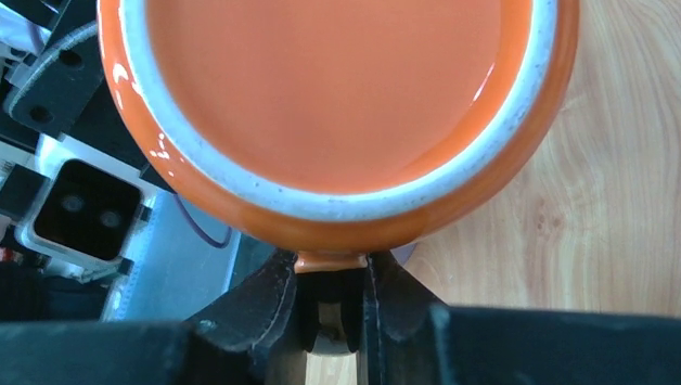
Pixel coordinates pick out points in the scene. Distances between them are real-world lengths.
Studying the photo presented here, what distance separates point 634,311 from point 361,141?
224 millimetres

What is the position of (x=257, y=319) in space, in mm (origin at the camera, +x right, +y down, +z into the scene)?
(-13, 20, 75)

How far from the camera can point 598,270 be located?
272mm

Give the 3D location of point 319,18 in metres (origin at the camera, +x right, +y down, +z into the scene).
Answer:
(-0.005, -0.040, 0.107)

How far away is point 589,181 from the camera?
0.297m

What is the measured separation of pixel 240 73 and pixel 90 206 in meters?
0.153

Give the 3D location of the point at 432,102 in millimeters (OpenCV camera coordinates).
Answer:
(21, -21, 106)

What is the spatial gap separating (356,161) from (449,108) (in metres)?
0.024

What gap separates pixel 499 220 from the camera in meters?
0.335

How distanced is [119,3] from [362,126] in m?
0.059

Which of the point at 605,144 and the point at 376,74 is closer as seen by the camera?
the point at 376,74

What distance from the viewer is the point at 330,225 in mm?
98

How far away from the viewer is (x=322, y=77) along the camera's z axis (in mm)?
106

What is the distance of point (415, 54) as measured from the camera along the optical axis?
0.106 meters

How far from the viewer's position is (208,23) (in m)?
0.105

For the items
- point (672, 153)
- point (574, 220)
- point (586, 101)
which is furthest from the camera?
point (586, 101)

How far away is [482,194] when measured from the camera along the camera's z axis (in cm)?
10.1

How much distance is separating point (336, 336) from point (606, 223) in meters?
0.227

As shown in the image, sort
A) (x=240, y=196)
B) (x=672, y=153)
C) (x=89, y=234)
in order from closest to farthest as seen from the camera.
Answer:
(x=240, y=196) < (x=89, y=234) < (x=672, y=153)

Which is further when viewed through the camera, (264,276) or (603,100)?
(603,100)

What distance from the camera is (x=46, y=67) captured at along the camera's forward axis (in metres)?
0.163

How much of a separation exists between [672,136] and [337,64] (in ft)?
0.835

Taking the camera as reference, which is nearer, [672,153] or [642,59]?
[672,153]
